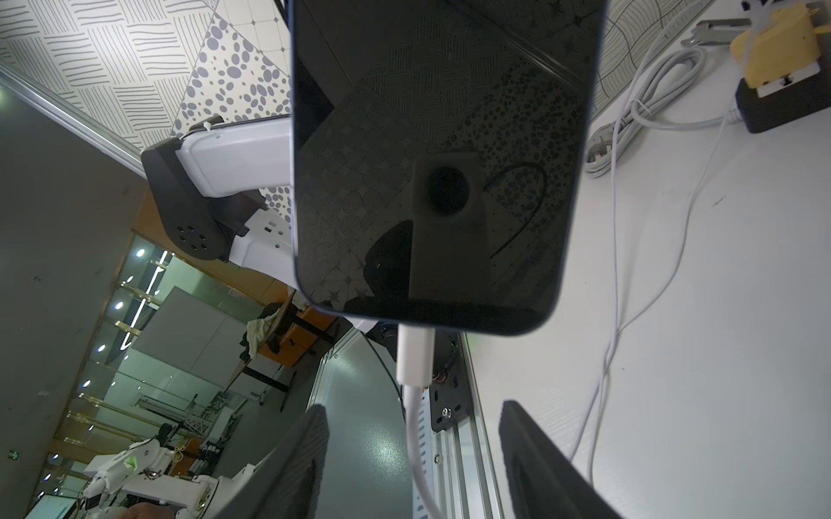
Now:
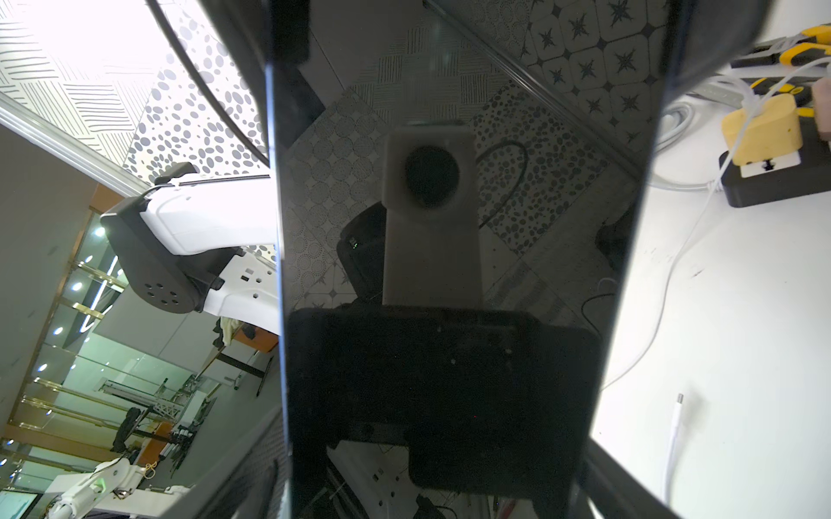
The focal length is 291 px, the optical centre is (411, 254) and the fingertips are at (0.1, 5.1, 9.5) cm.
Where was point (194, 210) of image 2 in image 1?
[223, 148]
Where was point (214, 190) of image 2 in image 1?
[241, 130]
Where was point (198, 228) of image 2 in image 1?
[226, 166]
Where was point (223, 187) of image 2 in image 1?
[249, 128]
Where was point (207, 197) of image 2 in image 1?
[234, 136]
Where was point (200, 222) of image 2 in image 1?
[228, 160]
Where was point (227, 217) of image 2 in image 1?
[251, 154]
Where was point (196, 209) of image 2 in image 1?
[224, 147]
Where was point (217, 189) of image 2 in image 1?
[243, 130]
